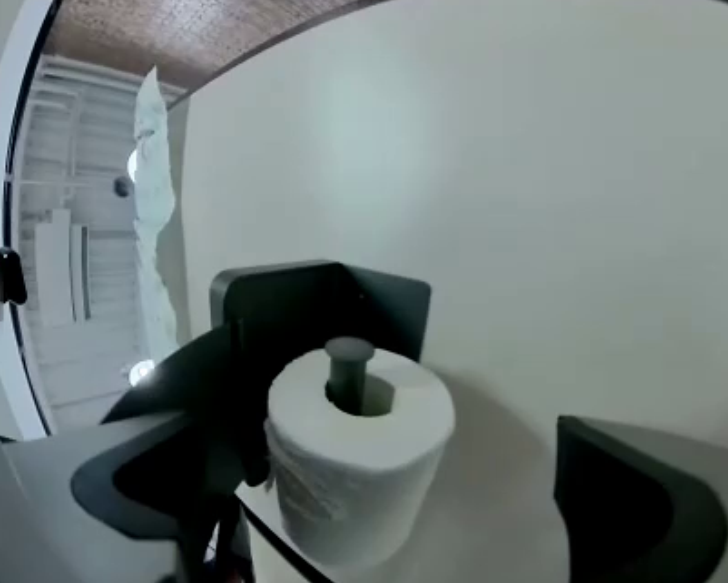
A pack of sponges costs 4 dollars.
How do the point at (196, 100) and the holder seen at (320, 298) compare, which is closer to the camera? the holder seen at (320, 298)
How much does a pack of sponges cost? A pack of sponges costs 4 dollars.
Distance of the holder seen at (320, 298) relative to the point at (569, 167)? 18.7 cm
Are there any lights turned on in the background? Yes, there are.
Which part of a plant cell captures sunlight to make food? The chloroplast
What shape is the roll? The roll is a cylinder with a hole through its middle.
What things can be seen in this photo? There is a white paper roll, a dark holder with a post, dark gripper fingers, a pale wall and a ceiling with lights.
depth from camera for the point at (569, 167) 12.0 cm
